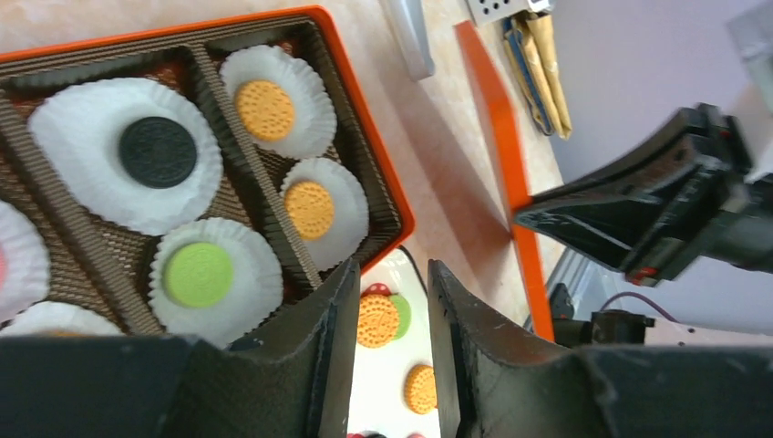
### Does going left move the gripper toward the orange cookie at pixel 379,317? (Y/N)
Y

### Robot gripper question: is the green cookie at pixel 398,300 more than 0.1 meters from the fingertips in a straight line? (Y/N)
Y

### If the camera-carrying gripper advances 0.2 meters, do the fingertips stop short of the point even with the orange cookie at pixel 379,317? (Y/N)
N

